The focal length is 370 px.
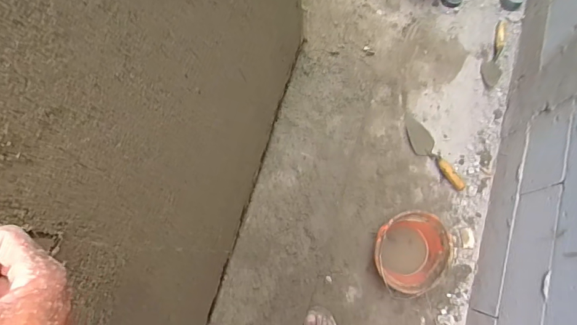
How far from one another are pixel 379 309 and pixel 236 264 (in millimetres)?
512

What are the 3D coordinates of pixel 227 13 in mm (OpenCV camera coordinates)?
(-105, -255, 626)

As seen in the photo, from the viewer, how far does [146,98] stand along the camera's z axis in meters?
0.46

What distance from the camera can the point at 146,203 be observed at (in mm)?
536

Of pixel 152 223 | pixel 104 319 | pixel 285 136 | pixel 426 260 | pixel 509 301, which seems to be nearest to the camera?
pixel 104 319

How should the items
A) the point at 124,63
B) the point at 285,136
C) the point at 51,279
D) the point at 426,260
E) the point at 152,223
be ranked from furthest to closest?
the point at 285,136, the point at 426,260, the point at 152,223, the point at 124,63, the point at 51,279

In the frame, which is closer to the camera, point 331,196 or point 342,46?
point 331,196

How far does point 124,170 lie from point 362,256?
100.1 cm

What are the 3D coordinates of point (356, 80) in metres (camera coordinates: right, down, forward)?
(0.268, -0.324, 1.445)

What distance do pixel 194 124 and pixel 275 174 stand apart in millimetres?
746

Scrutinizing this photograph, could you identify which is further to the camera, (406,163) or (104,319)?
(406,163)

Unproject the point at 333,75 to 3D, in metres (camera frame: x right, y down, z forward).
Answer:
(0.178, -0.343, 1.444)

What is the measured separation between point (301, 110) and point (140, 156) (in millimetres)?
968

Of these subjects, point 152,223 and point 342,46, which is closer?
point 152,223

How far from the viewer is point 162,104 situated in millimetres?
502

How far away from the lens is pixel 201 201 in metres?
0.75

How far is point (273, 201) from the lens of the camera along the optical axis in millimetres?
1324

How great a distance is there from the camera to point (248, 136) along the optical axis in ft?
3.33

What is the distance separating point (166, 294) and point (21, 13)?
0.59m

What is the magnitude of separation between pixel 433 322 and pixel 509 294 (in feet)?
0.96

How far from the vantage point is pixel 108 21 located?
356 millimetres

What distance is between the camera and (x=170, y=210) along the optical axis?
62.8cm

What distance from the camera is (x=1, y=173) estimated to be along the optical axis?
28.8cm
